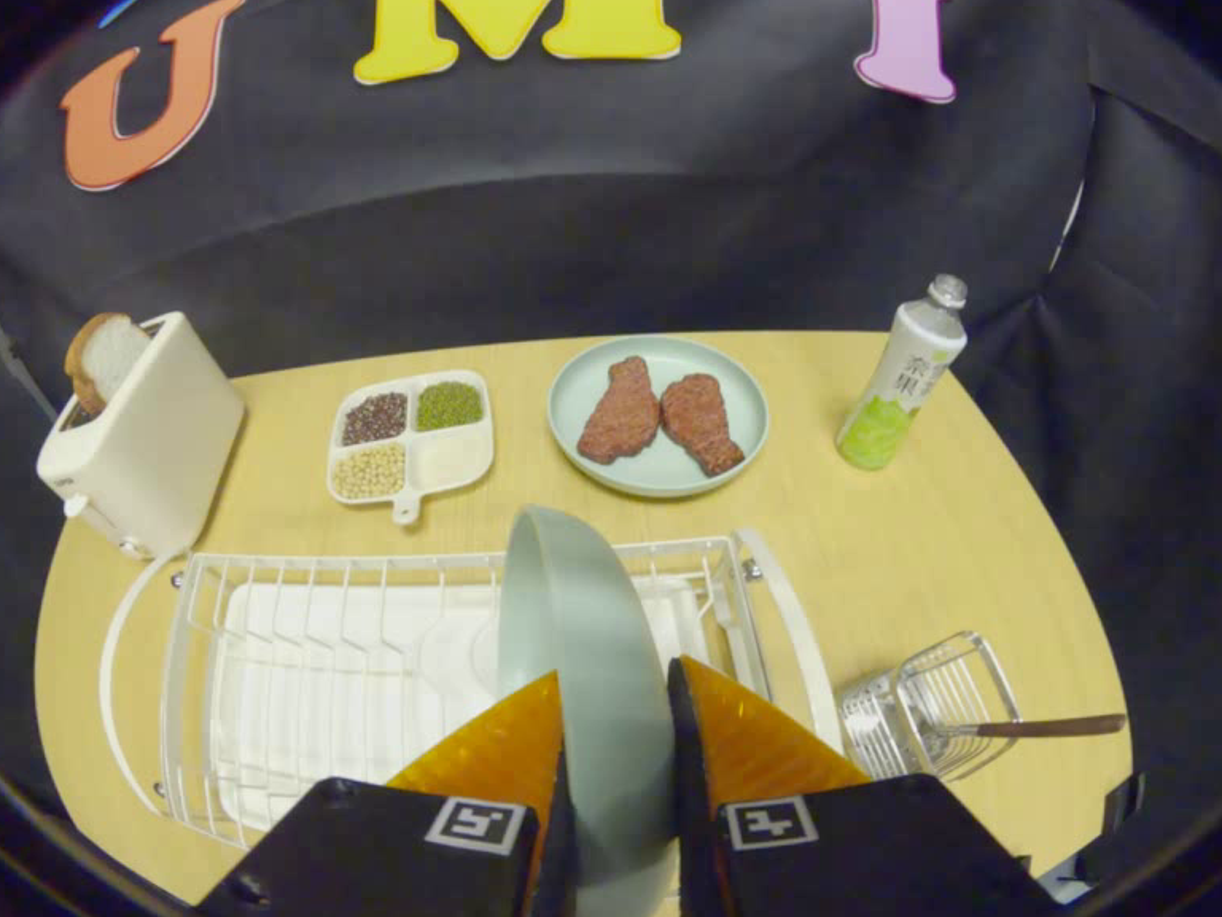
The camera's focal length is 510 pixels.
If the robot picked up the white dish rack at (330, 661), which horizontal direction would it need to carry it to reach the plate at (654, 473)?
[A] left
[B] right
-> [B]
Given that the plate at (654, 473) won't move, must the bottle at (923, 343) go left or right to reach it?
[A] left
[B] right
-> [A]
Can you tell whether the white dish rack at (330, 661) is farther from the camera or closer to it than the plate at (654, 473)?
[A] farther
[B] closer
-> [B]
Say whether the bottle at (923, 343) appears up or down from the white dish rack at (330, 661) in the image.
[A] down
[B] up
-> [B]
